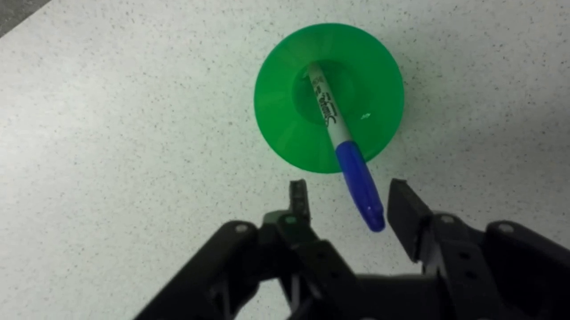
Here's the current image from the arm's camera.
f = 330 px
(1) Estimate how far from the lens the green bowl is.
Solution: It's 180mm away.
